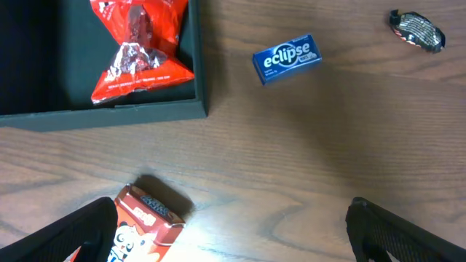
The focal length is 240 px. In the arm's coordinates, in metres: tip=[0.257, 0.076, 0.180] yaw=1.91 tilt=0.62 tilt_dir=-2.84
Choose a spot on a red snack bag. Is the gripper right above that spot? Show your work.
Red snack bag: pixel (143, 70)
Spot straight below the gripper: (226, 189)
Offset right in the picture ≈ -0.089 m
Offset up in the picture ≈ 0.123 m
Picture right, in the arm's axes = (cos(yaw), sin(yaw)) = (cos(1.91), sin(1.91)) = (-0.333, 0.943)
Picture up, in the arm's axes = (-sin(yaw), cos(yaw)) = (-0.943, -0.333)
Move = offset right × picture right + offset up × picture up = -0.089 × (-0.333, 0.943) + 0.123 × (-0.943, -0.333) = (-0.086, -0.125) m
Target = tip + move = (0.257, 0.076) + (-0.086, -0.125) = (0.171, -0.049) m
Distance to move = √((-0.086)² + (-0.125)²) = 0.152 m
Lined up (within 0.02 m)? 0.152 ≥ 0.02, so no
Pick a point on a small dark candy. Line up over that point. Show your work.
Small dark candy: pixel (413, 28)
Spot straight below the gripper: (226, 189)
Offset right in the picture ≈ 0.236 m
Offset up in the picture ≈ 0.204 m
Picture right, in the arm's axes = (cos(yaw), sin(yaw)) = (cos(1.91), sin(1.91)) = (-0.333, 0.943)
Picture up, in the arm's axes = (-sin(yaw), cos(yaw)) = (-0.943, -0.333)
Move = offset right × picture right + offset up × picture up = 0.236 × (-0.333, 0.943) + 0.204 × (-0.943, -0.333) = (-0.271, 0.155) m
Target = tip + move = (0.257, 0.076) + (-0.271, 0.155) = (-0.014, 0.231) m
Distance to move = √((-0.271)² + 0.155²) = 0.312 m
Lined up already (within 0.02 m)? 0.312 ≥ 0.02, so no
